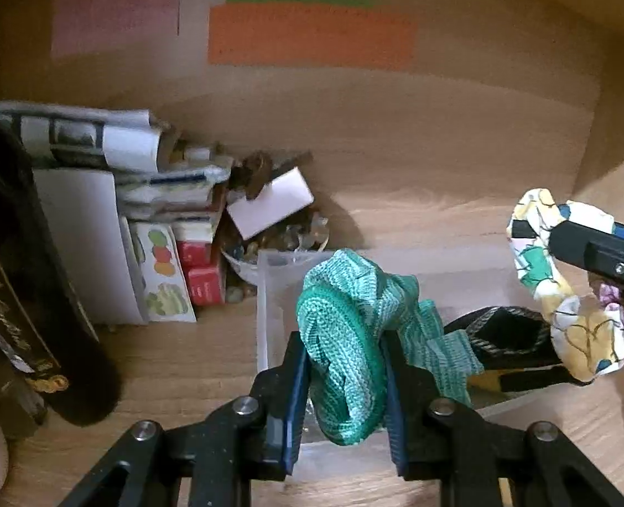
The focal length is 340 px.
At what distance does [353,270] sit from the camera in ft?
0.423

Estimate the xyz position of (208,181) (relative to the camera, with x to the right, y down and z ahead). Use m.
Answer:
(-0.075, -0.051, 0.234)

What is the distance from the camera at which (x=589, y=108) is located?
0.339 meters

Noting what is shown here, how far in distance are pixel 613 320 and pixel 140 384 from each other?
1.082 ft

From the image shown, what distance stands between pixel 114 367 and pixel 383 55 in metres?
0.379

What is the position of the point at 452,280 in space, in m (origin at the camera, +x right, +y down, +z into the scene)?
(0.139, 0.026, 0.316)

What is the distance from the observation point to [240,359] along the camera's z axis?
270mm

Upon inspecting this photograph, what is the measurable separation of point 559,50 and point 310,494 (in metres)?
0.534

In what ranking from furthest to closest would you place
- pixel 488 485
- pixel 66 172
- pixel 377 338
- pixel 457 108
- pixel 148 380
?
pixel 457 108 > pixel 148 380 > pixel 66 172 > pixel 377 338 > pixel 488 485

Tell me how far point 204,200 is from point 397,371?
18.6cm

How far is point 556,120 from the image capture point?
348 millimetres

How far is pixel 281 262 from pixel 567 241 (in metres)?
0.196

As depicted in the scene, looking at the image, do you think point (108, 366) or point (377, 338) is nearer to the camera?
point (377, 338)

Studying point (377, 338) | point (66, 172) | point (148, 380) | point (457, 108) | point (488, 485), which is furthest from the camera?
point (457, 108)

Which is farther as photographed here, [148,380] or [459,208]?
[459,208]

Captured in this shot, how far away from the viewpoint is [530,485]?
0.050m

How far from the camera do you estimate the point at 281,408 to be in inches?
3.13

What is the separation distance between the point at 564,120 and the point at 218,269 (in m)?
0.474

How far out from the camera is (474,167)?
1.235ft

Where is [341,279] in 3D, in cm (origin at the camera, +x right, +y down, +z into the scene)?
(1.1, 1.0, 12.8)

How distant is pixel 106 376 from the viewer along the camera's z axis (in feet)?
0.693

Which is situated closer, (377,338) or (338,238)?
(377,338)

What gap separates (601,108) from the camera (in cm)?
32.9
